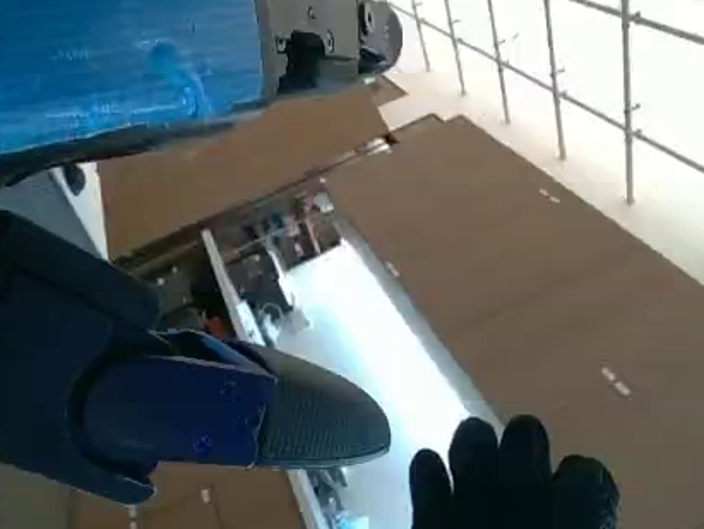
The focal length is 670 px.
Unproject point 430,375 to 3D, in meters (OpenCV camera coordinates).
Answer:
(0.318, 0.456, 2.839)

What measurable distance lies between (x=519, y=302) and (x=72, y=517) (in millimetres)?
1811

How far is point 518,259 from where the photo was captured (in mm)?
2844

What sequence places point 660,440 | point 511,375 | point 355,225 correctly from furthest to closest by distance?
point 355,225
point 511,375
point 660,440

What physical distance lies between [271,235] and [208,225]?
1.379ft

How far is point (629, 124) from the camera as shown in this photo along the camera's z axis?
11.344 ft

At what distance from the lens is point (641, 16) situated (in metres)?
3.095

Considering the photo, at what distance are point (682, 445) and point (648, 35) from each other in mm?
1952

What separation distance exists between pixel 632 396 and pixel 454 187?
1.465m

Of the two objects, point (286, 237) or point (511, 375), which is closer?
point (511, 375)

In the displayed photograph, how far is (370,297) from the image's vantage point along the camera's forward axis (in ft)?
11.147

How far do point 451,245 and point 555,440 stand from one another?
1101mm

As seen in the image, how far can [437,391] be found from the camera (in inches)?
110.54

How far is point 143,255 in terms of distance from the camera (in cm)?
405.4

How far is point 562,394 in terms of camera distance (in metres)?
2.272

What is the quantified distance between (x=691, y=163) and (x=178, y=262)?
250.2cm

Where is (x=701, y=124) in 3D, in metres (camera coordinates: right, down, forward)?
(1.518, -0.618, 3.082)

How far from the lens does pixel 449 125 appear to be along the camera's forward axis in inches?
151.82

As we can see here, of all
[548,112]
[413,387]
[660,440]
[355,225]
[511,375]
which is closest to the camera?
[660,440]

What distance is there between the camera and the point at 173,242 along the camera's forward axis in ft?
13.629

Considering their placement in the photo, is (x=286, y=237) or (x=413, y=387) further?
(x=286, y=237)

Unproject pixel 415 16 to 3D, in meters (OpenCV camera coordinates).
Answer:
(0.462, -1.833, 4.965)

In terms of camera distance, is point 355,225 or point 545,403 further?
point 355,225
